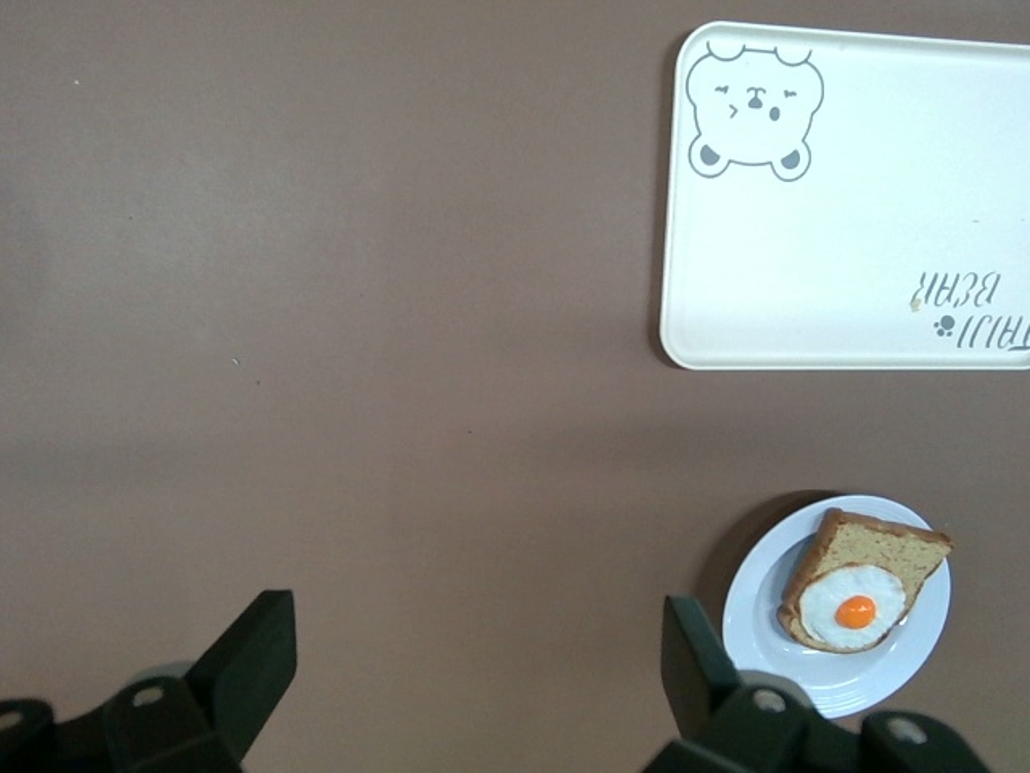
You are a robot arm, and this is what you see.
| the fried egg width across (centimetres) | 9 |
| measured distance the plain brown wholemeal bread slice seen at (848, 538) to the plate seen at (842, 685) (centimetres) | 16 |
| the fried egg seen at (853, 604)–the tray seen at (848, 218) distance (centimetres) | 33 |
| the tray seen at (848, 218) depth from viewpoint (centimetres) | 52 |
